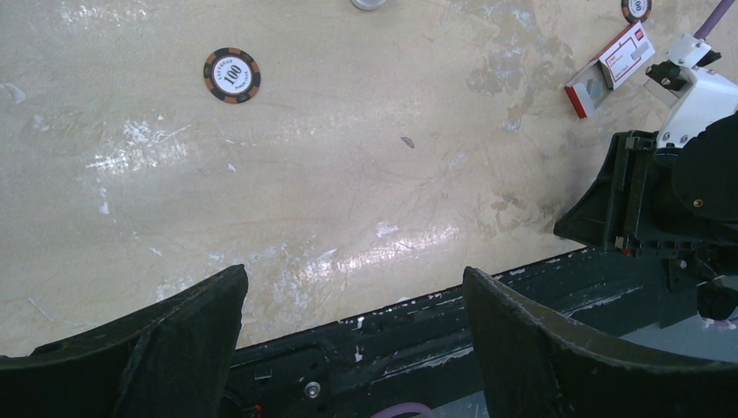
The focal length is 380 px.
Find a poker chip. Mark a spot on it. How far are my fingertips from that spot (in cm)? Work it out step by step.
Where the fingertips would meet: pixel (354, 273), depth ≈ 14.8 cm
Poker chip: pixel (231, 73), depth ≈ 27.5 cm
Ahead = object depth - fingertip depth = 27.5 - 14.8 = 12.7 cm
Right of the fingertips ≈ -9.8 cm
Down from the fingertips ≈ -12.7 cm
Distance = sqrt(ahead^2 + right^2 + down^2) = sqrt(12.7^2 + (-9.8)^2 + (-12.7)^2) = 20.5 cm
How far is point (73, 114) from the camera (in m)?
0.249
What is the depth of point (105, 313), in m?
0.267
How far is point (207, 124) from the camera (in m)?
0.275
